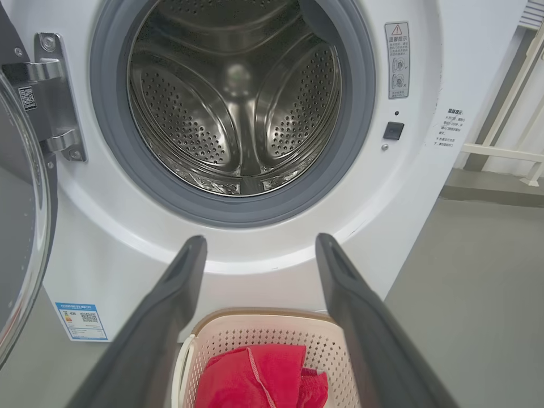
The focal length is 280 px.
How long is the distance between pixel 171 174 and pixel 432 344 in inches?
26.43

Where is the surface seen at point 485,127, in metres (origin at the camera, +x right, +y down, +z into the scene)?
(1.068, -0.384, 1.392)

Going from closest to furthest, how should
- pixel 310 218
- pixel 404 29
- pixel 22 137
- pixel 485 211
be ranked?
pixel 22 137 < pixel 404 29 < pixel 310 218 < pixel 485 211

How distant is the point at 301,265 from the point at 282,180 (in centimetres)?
14.2

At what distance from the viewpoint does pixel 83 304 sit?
46.0 centimetres

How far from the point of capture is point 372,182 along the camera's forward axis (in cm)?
40.7

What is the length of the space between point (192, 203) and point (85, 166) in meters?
0.15

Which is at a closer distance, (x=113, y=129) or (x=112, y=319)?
(x=113, y=129)

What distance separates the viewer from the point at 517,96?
1.32 meters

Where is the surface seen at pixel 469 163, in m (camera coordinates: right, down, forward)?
(1.054, -0.216, 1.497)

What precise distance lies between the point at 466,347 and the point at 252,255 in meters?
0.57

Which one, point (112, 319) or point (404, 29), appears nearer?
point (404, 29)

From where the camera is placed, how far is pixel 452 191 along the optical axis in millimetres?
1325

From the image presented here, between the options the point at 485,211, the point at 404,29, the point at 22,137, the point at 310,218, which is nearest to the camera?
the point at 22,137

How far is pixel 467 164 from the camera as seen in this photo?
1.50 m

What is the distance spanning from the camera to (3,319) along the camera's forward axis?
186 millimetres

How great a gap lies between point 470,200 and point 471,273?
2.070 ft

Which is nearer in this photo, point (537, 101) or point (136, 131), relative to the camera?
point (136, 131)

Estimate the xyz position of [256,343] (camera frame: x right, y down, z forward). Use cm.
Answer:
(-2.9, 26.1, 52.1)

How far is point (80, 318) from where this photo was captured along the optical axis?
1.576 feet

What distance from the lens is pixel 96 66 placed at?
0.29m

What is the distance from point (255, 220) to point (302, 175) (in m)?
0.10

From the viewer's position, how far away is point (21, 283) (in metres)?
0.19
